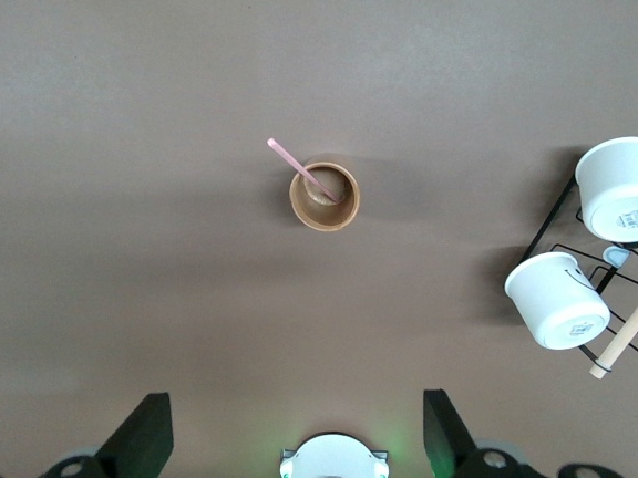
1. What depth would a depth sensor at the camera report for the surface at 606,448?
Estimated at 70.4 cm.
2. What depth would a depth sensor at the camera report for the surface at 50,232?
Estimated at 65.6 cm.
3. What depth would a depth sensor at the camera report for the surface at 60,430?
Estimated at 76.6 cm.
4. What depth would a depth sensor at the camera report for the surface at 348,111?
Estimated at 57.7 cm.
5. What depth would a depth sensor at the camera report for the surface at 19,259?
Estimated at 67.2 cm.
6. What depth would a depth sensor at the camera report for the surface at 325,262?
Estimated at 64.2 cm.
